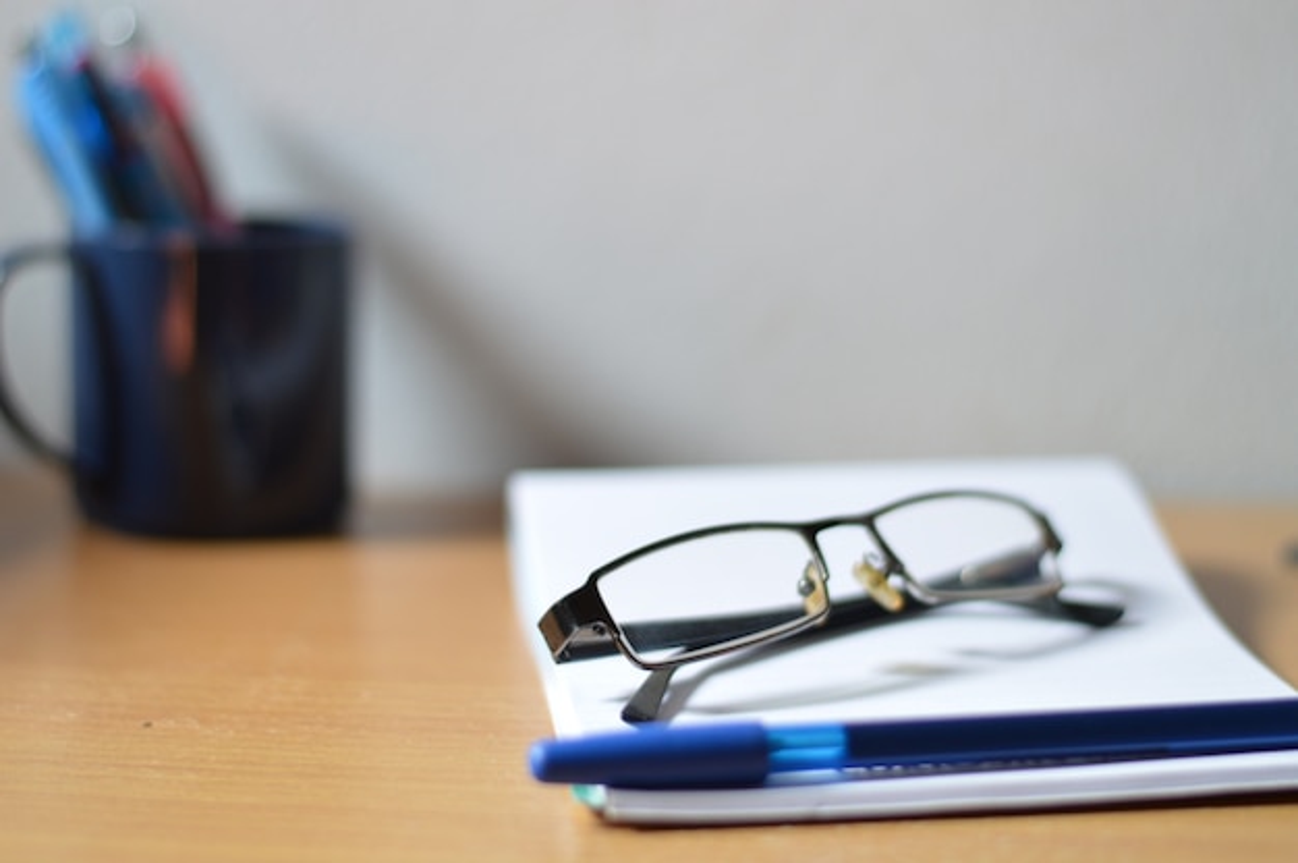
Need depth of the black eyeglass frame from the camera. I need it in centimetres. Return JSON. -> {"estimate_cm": 58.2}
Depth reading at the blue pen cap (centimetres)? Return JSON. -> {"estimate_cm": 51.4}
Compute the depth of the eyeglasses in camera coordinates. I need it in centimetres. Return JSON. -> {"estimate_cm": 64.7}
